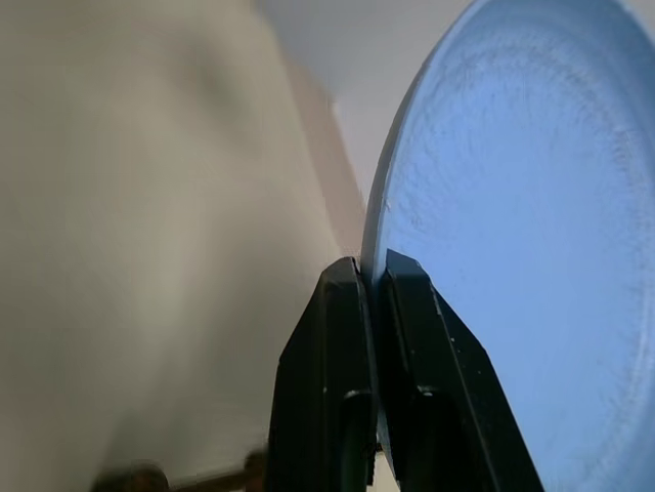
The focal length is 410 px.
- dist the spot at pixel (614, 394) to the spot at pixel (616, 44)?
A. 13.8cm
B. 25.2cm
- A
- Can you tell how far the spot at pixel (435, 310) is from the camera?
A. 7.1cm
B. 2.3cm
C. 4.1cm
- A
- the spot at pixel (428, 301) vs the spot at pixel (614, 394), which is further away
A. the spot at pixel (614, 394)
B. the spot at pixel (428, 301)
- A
